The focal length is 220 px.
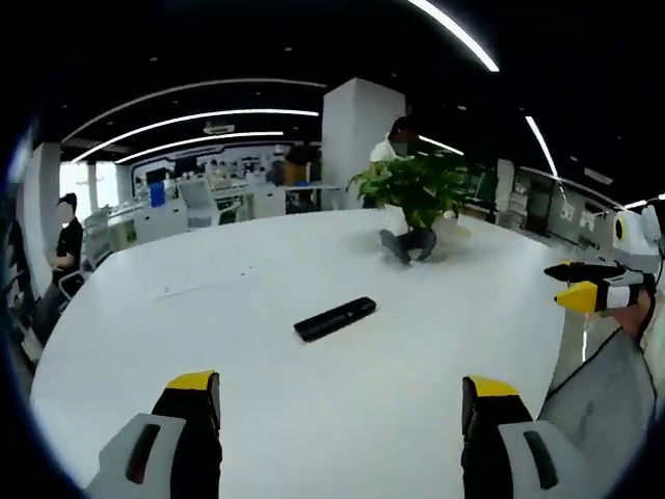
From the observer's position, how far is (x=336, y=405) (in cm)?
22.0

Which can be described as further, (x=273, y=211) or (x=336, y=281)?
(x=273, y=211)

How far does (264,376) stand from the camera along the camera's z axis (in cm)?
24.9

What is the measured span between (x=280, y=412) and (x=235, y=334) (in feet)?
0.53

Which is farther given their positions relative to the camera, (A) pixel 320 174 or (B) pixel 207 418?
(A) pixel 320 174

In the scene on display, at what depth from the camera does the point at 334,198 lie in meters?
3.18

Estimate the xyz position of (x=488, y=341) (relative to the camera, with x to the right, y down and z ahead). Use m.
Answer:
(0.252, 0.130, 0.305)

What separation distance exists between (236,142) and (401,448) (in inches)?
201.41

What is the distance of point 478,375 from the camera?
24.5cm

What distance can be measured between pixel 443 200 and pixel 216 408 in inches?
25.99

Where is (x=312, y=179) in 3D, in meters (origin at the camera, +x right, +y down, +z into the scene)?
(-0.520, -1.443, 3.421)

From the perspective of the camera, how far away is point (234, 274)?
0.49m

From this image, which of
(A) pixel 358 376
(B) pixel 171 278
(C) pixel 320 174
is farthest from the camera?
(C) pixel 320 174

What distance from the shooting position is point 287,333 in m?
0.33

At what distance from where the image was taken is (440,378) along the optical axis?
0.25 meters

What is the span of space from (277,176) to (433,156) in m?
2.88

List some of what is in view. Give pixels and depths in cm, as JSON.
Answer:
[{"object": "remote control", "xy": [335, 318], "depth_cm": 35.5}]

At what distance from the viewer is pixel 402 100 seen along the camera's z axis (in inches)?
102.15
